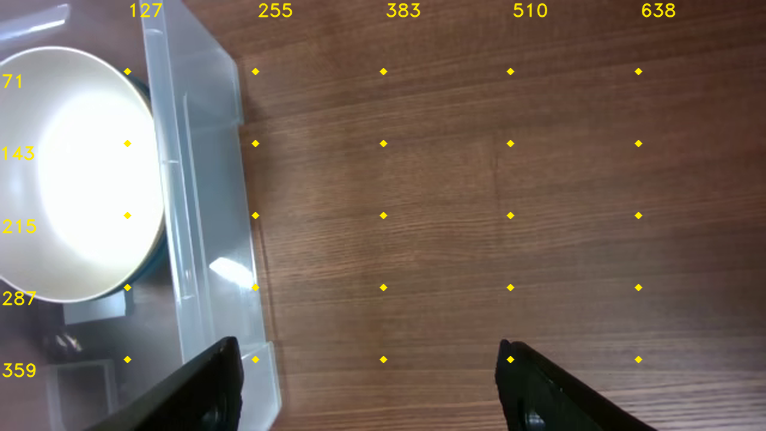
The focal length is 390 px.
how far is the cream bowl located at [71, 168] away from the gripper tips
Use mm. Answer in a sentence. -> The straight-line distance between the gripper tips and the cream bowl located at [71, 168] is 388 millimetres.
